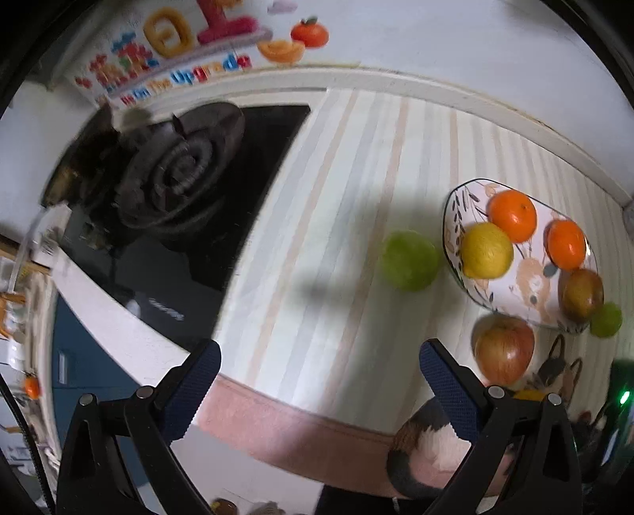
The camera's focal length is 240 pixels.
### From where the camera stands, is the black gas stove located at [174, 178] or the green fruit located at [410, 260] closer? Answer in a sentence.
Looking at the black gas stove located at [174, 178] and the green fruit located at [410, 260], the camera sits closer to the green fruit.

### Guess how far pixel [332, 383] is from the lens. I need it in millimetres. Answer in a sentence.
Pixel [332, 383] appears at a camera distance of 229 millimetres.

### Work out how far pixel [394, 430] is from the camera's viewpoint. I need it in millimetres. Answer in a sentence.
The range from the camera to pixel [394, 430] is 204 millimetres.

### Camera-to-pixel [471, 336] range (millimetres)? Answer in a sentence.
Pixel [471, 336] sits 217 millimetres from the camera.

